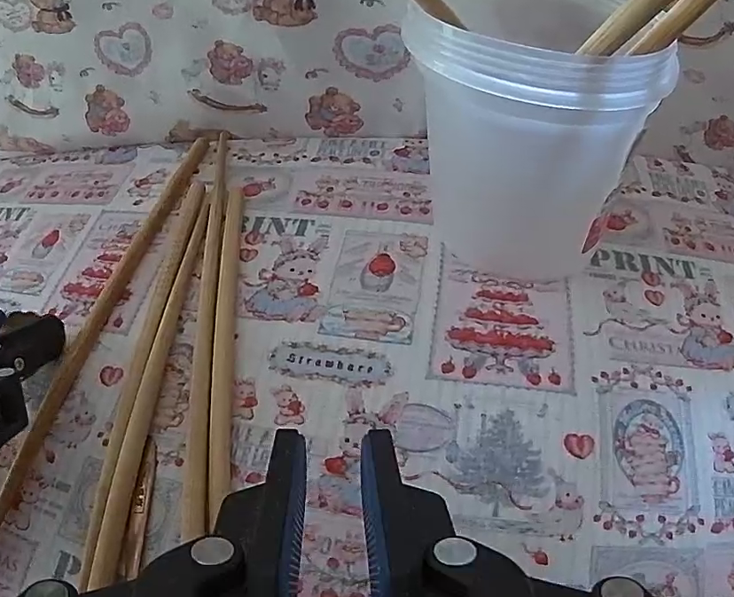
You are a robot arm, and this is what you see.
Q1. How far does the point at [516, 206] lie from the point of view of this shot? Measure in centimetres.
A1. 18.6

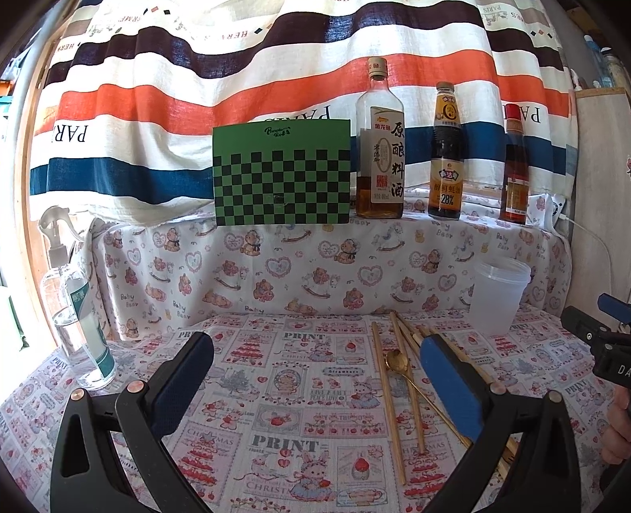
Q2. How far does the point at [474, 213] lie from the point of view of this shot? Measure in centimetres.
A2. 42.5

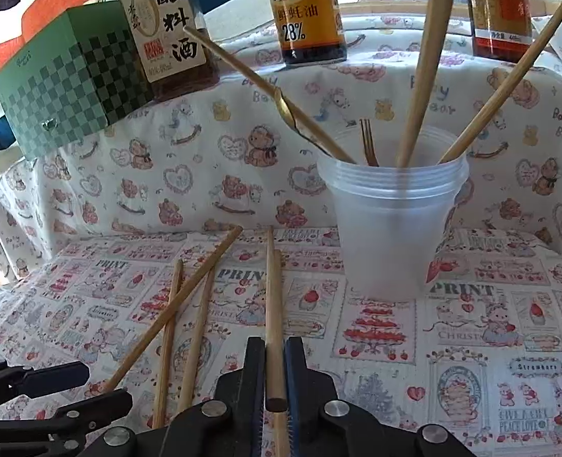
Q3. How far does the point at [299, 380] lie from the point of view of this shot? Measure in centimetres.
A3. 8.7

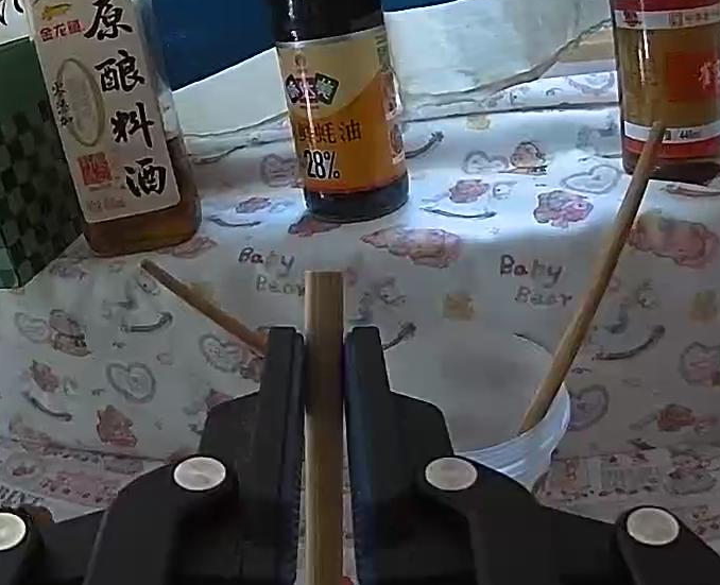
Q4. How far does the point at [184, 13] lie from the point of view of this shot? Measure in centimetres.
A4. 34.6

